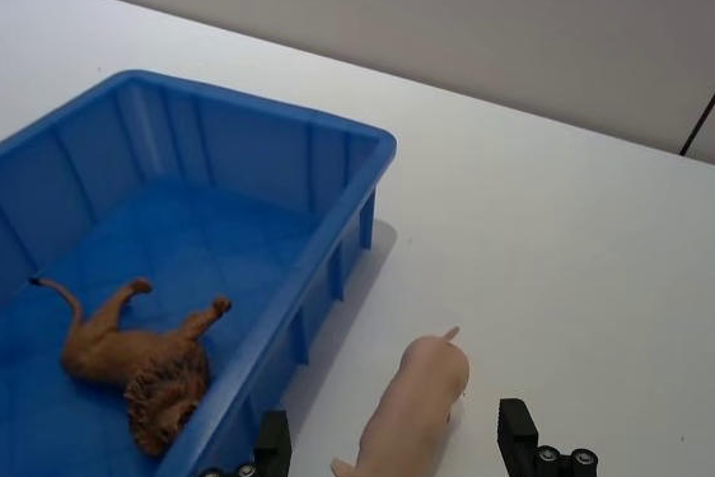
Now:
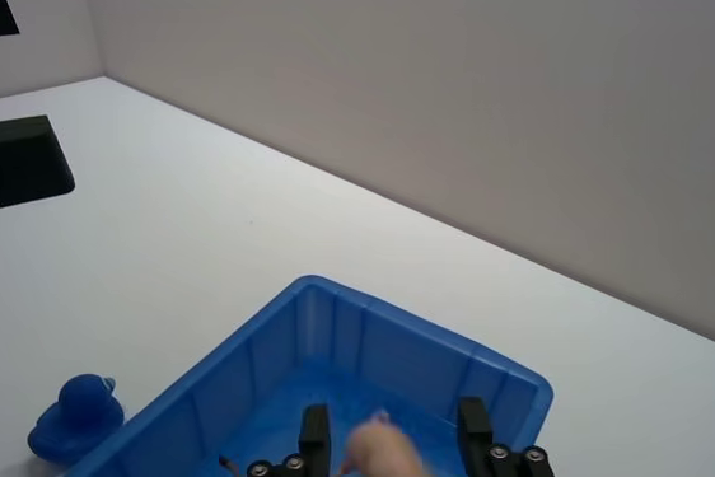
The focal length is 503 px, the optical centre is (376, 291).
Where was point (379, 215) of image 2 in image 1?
[239, 52]
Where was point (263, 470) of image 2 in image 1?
on the gripper
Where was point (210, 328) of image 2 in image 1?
hidden
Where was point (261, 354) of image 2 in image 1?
[83, 155]
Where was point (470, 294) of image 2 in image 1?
[336, 110]
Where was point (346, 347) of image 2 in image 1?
[192, 154]
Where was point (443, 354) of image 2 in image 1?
[283, 127]
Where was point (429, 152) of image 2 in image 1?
out of view
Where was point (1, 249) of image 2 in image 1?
out of view
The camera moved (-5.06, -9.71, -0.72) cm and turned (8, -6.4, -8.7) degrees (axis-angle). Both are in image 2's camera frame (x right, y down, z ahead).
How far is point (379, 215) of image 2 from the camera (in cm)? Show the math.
Same point in image 1: (239, 52)
Lens distortion: small
Corrected for the turn = (239, 52) rotated by (-8, 6.4, 8.7) degrees = (333, 124)
Shift in y = 124 - 215 = -91 px
Pixels from centre = 124 - 291 = -167 px
Depth = (focal length · move down - pixels from centre · move ahead) / shift = (503 · (-9.71) - (-167) · (-0.72)) / (-91) = (-4884.13 - 120.24) / (-91) = -5004.37 / (-91) = 55.0 cm
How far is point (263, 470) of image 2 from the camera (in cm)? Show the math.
Same point in image 1: it moves with the camera, so can't triangulate
Depth ≈ 14.9 cm
